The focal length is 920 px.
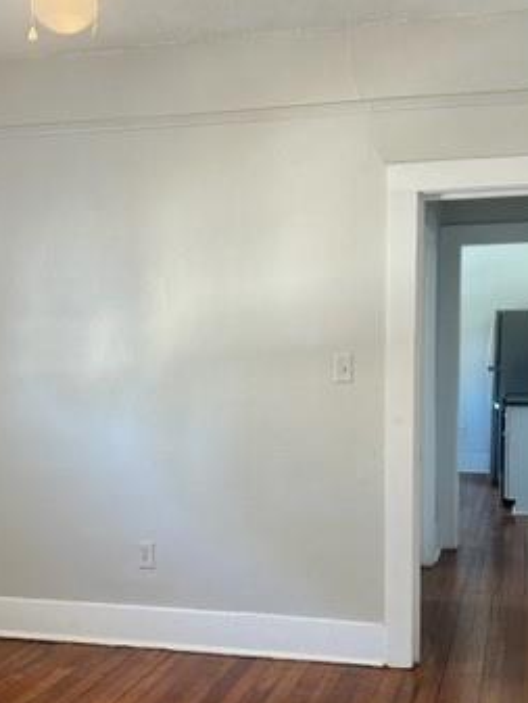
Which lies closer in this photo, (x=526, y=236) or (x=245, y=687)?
(x=245, y=687)

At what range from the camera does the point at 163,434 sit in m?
4.04

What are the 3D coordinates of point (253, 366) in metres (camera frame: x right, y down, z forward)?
(-0.04, 0.07, 3.93)

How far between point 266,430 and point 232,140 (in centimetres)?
121

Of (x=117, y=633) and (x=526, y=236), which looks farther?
(x=526, y=236)

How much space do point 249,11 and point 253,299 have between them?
1088mm

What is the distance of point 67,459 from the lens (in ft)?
13.7

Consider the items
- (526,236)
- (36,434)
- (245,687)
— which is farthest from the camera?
(526,236)

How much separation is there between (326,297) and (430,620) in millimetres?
1774

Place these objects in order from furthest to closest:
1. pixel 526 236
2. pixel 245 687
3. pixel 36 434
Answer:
pixel 526 236, pixel 36 434, pixel 245 687

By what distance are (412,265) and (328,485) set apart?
0.96m

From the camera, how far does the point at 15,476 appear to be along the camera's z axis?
424 cm

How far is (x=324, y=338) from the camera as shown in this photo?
3.85 meters

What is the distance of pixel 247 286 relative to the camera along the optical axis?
155 inches

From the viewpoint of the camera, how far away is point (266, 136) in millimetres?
3892

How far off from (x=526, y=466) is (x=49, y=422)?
438cm

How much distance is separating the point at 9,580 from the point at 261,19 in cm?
270

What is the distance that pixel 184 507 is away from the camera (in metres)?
4.02

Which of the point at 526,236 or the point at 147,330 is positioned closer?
the point at 147,330

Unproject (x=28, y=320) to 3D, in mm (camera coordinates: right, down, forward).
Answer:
(-1069, -135, 4198)

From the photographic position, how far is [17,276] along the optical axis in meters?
4.20

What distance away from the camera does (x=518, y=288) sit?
9865mm

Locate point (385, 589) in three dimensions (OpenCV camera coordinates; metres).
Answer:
(0.51, 1.00, 3.77)
